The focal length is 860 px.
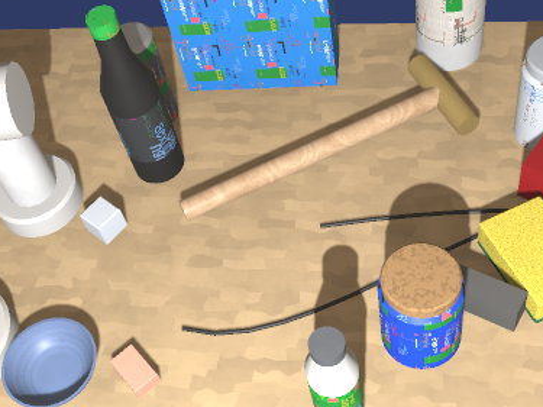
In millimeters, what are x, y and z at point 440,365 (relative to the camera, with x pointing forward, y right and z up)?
(820, 159, -153)

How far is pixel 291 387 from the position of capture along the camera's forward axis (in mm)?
828

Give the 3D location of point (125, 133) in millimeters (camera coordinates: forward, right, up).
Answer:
(928, -158, 75)

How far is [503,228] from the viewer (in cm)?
85.4

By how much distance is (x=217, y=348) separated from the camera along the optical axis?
86.3 centimetres

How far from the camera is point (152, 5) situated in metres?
2.090

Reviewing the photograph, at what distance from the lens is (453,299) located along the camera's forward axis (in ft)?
2.401

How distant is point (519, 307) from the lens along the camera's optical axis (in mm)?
802

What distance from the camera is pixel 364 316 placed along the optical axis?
86.1cm

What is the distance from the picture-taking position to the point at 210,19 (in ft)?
3.181

